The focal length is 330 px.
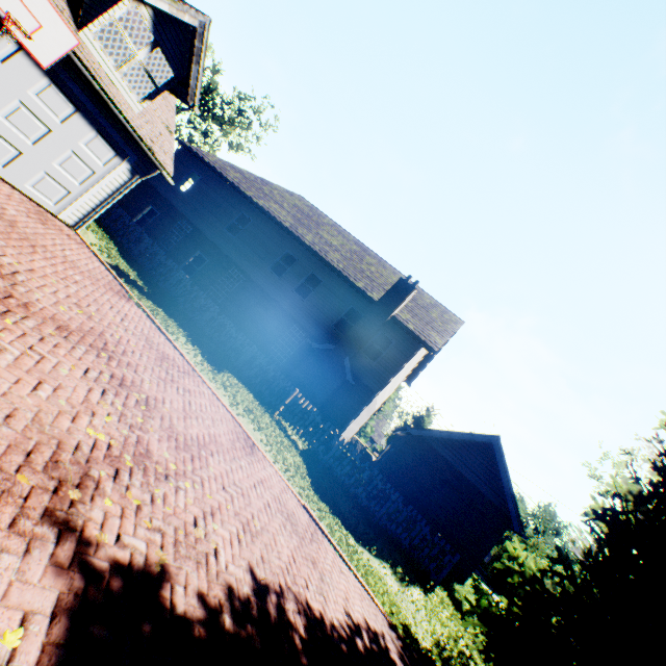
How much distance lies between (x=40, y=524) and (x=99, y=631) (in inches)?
35.4

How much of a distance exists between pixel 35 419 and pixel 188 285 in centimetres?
1292

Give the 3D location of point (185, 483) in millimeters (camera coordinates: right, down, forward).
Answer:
(-2049, 2092, 4633)

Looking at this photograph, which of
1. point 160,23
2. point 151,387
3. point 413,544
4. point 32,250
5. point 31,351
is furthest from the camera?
point 413,544

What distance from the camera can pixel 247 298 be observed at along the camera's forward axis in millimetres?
18219

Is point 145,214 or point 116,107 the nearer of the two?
point 116,107

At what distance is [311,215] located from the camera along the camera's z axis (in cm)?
2327

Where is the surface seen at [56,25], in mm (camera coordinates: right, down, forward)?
(-5999, -6677, 7230)

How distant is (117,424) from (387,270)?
1976cm

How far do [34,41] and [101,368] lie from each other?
7649 millimetres

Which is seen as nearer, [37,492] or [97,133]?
[37,492]

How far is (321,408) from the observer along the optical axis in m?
16.0

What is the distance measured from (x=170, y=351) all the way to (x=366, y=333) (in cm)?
953

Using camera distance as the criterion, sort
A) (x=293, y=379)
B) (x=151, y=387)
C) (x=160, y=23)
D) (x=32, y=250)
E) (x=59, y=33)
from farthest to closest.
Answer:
1. (x=293, y=379)
2. (x=160, y=23)
3. (x=59, y=33)
4. (x=32, y=250)
5. (x=151, y=387)

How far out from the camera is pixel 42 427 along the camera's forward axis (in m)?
3.32

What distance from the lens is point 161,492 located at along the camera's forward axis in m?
4.06

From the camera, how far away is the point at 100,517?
3066 mm

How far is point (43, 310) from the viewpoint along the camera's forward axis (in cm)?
507

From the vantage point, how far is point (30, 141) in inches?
337

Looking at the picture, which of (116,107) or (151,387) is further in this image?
(116,107)

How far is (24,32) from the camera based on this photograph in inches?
269

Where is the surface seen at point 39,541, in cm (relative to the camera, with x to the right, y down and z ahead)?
(-218, 155, 247)

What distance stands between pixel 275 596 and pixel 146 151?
1198cm
